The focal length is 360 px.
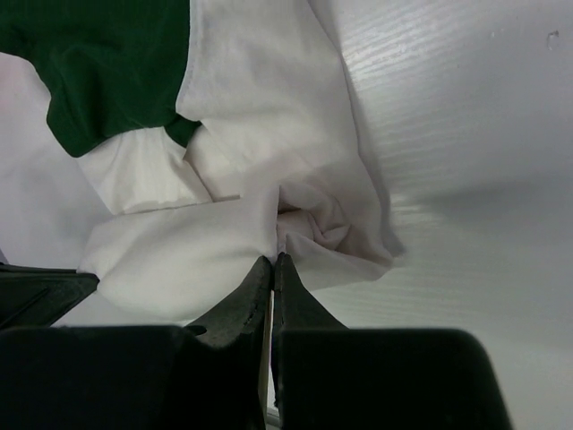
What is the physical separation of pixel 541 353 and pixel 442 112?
0.392ft

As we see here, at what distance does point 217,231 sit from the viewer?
179mm

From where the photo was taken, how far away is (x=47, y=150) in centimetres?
35.5

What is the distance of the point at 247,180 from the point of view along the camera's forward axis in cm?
20.6

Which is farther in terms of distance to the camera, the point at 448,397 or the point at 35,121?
the point at 35,121

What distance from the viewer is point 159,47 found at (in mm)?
184

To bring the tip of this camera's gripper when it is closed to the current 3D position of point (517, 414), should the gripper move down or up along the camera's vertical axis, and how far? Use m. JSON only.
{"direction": "down", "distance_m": 0.083}

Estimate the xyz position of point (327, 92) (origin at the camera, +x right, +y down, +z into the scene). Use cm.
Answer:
(1.8, -5.7, 16.2)

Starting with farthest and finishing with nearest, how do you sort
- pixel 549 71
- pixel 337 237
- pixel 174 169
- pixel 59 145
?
pixel 59 145, pixel 174 169, pixel 337 237, pixel 549 71

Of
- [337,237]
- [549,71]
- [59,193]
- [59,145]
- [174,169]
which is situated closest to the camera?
[549,71]

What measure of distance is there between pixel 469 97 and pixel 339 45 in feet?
0.191

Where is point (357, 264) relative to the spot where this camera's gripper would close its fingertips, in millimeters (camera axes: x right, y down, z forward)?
(40, 4, 29)

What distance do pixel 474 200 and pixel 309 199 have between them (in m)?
0.075

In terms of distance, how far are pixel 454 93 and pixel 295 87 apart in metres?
0.068

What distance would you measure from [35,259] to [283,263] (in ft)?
1.800

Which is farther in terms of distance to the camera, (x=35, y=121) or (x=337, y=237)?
(x=35, y=121)

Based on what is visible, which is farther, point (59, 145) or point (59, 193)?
point (59, 193)

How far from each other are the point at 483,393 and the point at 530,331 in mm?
164

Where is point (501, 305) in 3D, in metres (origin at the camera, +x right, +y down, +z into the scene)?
(0.099, 0.041, 0.162)

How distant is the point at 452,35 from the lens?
5.15 inches

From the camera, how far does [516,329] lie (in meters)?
0.163

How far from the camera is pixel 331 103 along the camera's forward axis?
0.534ft

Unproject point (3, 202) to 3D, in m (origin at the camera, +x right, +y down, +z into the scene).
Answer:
(-0.406, -0.022, 0.498)

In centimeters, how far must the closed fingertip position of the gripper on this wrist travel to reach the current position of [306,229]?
3.1

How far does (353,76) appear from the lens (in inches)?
6.15

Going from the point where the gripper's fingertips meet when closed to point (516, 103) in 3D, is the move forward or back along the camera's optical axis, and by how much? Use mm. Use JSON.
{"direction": "back", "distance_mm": 21}

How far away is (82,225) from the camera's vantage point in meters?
0.382
